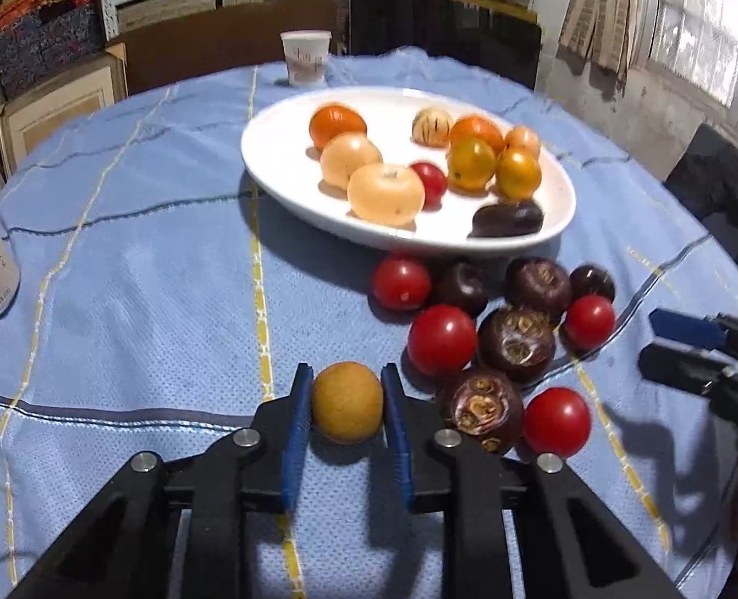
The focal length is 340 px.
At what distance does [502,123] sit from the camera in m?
0.286

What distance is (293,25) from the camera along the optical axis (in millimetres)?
930

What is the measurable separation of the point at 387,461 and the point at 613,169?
431mm

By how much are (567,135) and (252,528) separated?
521 mm

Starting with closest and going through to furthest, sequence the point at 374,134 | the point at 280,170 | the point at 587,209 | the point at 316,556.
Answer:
the point at 316,556 < the point at 280,170 < the point at 587,209 < the point at 374,134

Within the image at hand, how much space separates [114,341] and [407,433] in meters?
0.152

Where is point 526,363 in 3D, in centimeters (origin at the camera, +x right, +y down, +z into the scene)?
(6.7, 2.7, 13.2)

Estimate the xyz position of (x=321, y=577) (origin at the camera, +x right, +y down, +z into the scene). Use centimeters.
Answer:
(-1.4, 9.9, 8.9)

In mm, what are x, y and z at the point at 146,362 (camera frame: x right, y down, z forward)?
(-105, 31, 134)

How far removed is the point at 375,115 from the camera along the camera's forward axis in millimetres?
303

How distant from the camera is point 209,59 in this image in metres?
0.900

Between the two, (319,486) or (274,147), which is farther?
(274,147)

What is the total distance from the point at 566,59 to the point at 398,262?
1.810 metres

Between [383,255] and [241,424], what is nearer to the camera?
[241,424]

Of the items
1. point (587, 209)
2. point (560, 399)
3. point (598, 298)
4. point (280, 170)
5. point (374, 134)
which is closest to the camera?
point (560, 399)

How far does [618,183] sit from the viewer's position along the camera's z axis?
30.4cm

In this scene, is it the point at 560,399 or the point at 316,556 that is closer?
the point at 316,556

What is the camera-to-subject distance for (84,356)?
0.130 m

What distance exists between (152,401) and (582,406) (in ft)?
0.600

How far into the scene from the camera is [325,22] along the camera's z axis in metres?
0.960

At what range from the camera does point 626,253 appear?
224 mm

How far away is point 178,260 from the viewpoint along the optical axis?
17.9 cm

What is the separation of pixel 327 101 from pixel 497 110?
10.92 inches
